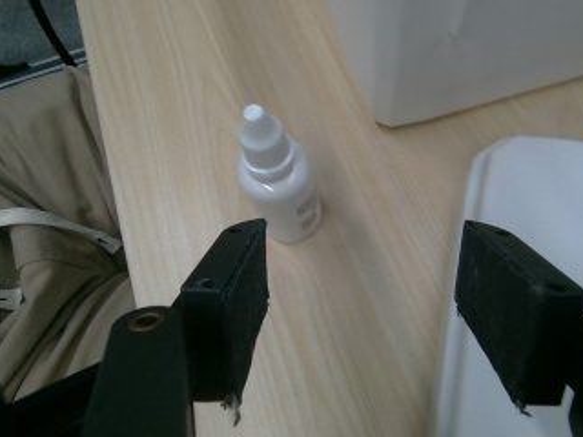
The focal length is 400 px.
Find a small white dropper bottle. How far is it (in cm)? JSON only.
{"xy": [277, 179], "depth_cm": 15.1}
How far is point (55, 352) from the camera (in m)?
0.275
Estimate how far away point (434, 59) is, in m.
0.171
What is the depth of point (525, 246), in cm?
8.6
